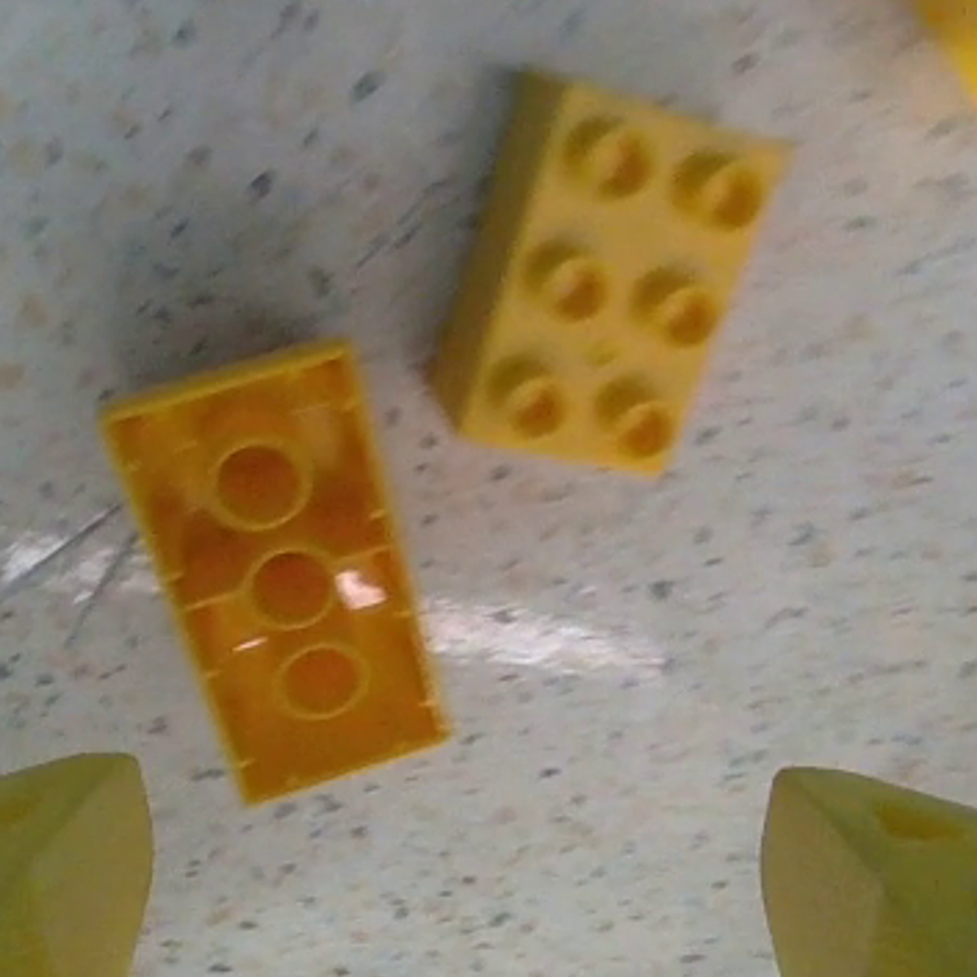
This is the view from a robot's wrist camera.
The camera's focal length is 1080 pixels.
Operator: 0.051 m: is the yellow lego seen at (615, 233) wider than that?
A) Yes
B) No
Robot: B)
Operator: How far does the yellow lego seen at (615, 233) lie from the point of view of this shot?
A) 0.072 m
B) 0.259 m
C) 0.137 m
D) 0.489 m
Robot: C)
